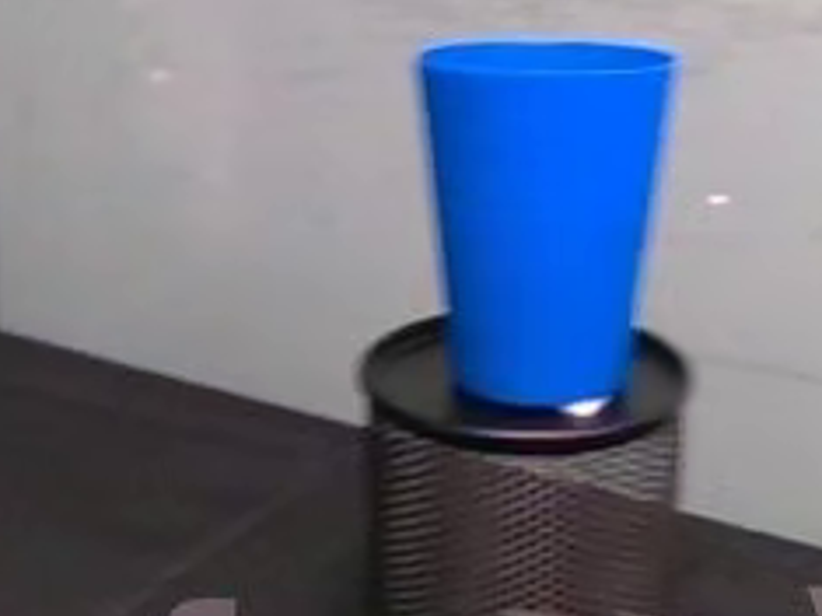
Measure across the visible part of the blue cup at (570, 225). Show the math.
True span ≈ 5.0 cm
Edge pixels: (438, 225), (648, 225)
Span in pixels = 648 - 438 = 210 px
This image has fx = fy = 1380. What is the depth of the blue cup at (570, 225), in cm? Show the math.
Depth = focal length * true span / span in pixels = 1380 * 5.0 / 210 = 32.9 cm
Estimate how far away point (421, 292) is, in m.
0.876
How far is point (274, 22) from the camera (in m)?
0.894
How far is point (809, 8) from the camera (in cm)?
69.8
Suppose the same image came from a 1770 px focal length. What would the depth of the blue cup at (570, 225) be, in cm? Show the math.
Depth = focal length * true span / span in pixels = 1770 * 5.0 / 210 = 42.1 cm
